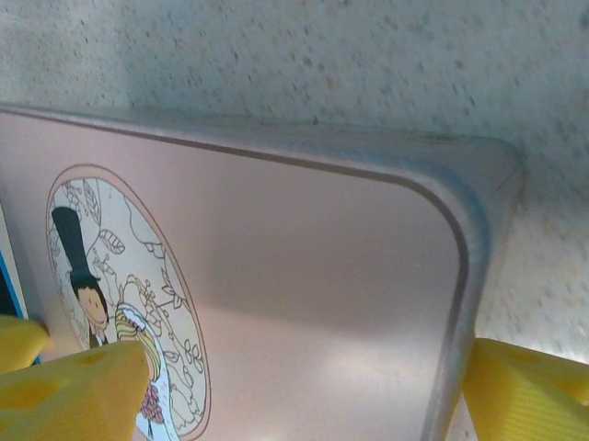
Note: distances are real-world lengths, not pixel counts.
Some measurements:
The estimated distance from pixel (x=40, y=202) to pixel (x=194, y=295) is 0.106 m.
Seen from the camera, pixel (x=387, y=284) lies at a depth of 0.069 m.
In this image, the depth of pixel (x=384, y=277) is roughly 0.069 m.
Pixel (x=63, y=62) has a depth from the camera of 0.290 m.
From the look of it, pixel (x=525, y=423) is 0.067 m from the camera.
